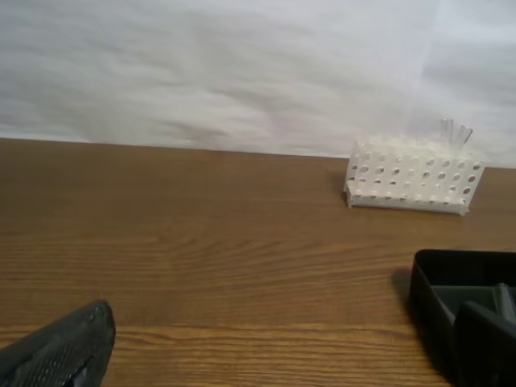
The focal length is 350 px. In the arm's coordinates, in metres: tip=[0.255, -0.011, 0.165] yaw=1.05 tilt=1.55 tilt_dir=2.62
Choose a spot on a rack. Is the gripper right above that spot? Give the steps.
Rack: at (414, 178)
Spot straight below the gripper: below the picture
Error right in the picture ≈ 0.174 m
Error up in the picture ≈ 0.381 m
Picture right, in the arm's axes = (cos(yaw), sin(yaw)) = (cos(1.05), sin(1.05)) = (0.498, 0.867)
Picture up, in the arm's axes = (-sin(yaw), cos(yaw)) = (-0.867, 0.498)
Move = error right × picture right + error up × picture up = 0.174 × (0.498, 0.867) + 0.381 × (-0.867, 0.498) = (-0.244, 0.341) m
New position = tip + move = (0.255, -0.011) + (-0.244, 0.341) = (0.011, 0.330) m
Distance to move = √((-0.244)² + 0.341²) = 0.419 m
Lined up (within 0.02 m)? 0.419 ≥ 0.02, so no
